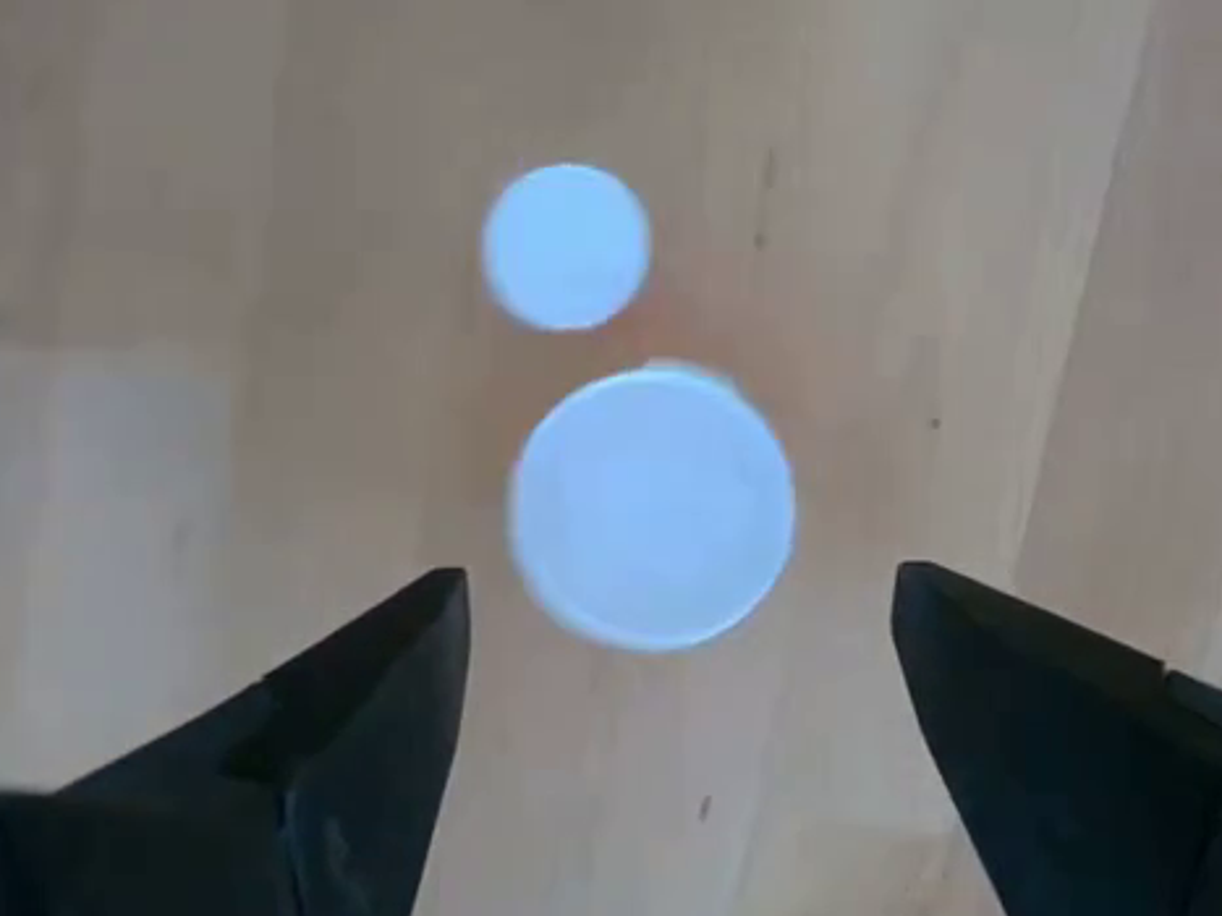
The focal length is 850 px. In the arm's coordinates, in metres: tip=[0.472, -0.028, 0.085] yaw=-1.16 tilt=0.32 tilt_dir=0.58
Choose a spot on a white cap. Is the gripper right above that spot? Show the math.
White cap: pixel (650, 506)
Going straight down, the gripper lands at: (678, 571)
Offset right in the picture ~ -0.004 m
Offset up in the picture ~ 0.011 m
Picture right, in the arm's axes = (cos(yaw), sin(yaw)) = (cos(-1.16), sin(-1.16)) = (0.399, -0.917)
Picture up, in the arm's axes = (-sin(yaw), cos(yaw)) = (0.917, 0.399)
Move = offset right * picture right + offset up * picture up = -0.004 * (0.399, -0.917) + 0.011 * (0.917, 0.399) = (0.008, 0.008) m
Target = tip + move = (0.472, -0.028) + (0.008, 0.008) = (0.480, -0.020) m
Length of the move = sqrt(0.008**2 + 0.008**2) = 0.011 m
Lined up (within 0.02 m)? 0.011 < 0.02, so yes
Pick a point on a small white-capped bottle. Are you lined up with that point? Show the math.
Small white-capped bottle: pixel (566, 247)
Going straight down, the gripper lands at: (678, 571)
Offset right in the picture ~ -0.018 m
Offset up in the picture ~ 0.052 m
Picture right, in the arm's axes = (cos(yaw), sin(yaw)) = (cos(-1.16), sin(-1.16)) = (0.399, -0.917)
Picture up, in the arm's axes = (-sin(yaw), cos(yaw)) = (0.917, 0.399)
Move = offset right * picture right + offset up * picture up = -0.018 * (0.399, -0.917) + 0.052 * (0.917, 0.399) = (0.041, 0.037) m
Target = tip + move = (0.472, -0.028) + (0.041, 0.037) = (0.513, 0.009) m
Length of the move = sqrt(0.041**2 + 0.037**2) = 0.055 m
Lined up (within 0.02 m)? 0.055 >= 0.02, so no
